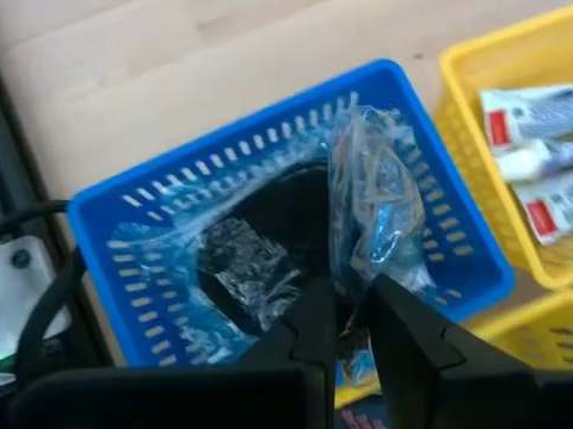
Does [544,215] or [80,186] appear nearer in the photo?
[544,215]

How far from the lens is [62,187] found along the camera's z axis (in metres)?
0.229

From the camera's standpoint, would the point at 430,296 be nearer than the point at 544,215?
Yes

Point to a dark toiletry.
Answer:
(277, 243)

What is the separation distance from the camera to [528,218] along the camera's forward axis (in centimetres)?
20.3

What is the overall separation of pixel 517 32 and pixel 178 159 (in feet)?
0.538

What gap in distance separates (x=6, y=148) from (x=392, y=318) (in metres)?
0.227

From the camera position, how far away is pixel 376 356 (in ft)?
0.303

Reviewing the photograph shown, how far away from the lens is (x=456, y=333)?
0.068m

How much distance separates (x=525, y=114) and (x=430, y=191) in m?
0.092

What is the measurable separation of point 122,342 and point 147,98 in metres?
0.142

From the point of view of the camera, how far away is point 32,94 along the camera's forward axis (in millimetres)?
237

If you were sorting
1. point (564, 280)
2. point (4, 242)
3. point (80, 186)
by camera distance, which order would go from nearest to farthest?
1. point (564, 280)
2. point (4, 242)
3. point (80, 186)

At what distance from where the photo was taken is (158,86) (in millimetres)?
233

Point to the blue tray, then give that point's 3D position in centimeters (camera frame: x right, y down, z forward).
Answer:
(141, 221), at (-6.4, 0.3, 17.7)

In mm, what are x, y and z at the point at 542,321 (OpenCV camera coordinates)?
(120, 50, 171)

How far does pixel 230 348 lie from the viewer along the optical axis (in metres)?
0.173

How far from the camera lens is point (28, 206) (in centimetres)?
20.0

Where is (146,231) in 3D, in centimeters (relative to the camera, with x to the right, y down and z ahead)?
(-6.2, 0.8, 17.8)
